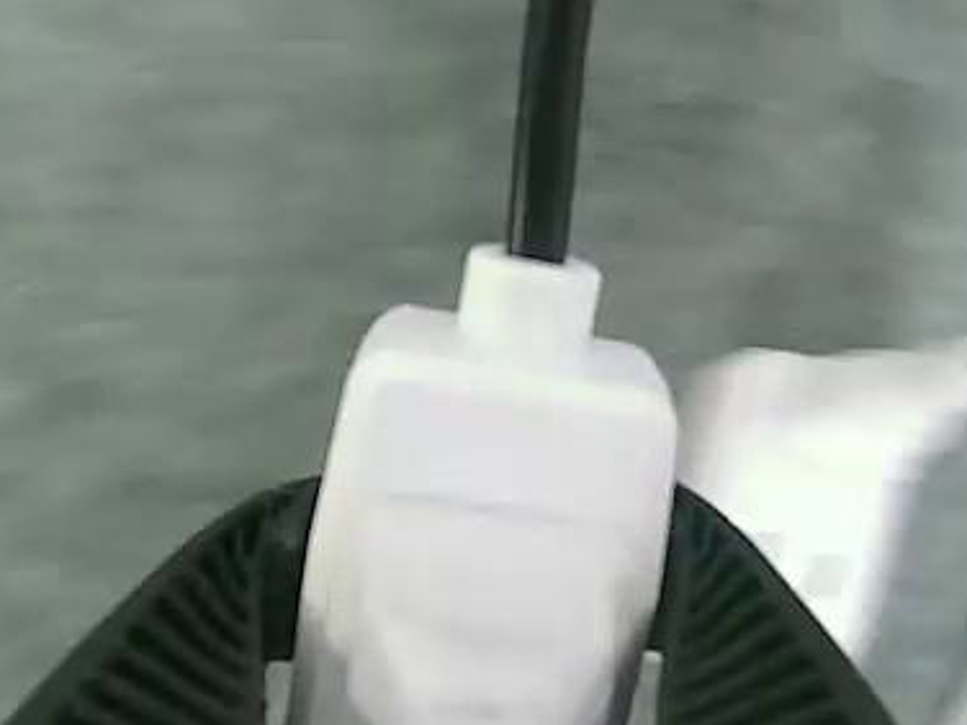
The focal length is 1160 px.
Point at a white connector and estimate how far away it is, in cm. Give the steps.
Pixel: (479, 592)
Edges: (306, 567), (646, 624)
Span in the image = sqrt((646 - 306)^2 + (624 - 567)^2) = 345 px
Real span: about 3.3 cm
Distance from the camera = focal length * real span / span in the image = 1160 * 3.3 / 345 = 11.1 cm
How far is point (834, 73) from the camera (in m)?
0.199
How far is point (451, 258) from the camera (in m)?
0.193
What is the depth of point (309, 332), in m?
0.190
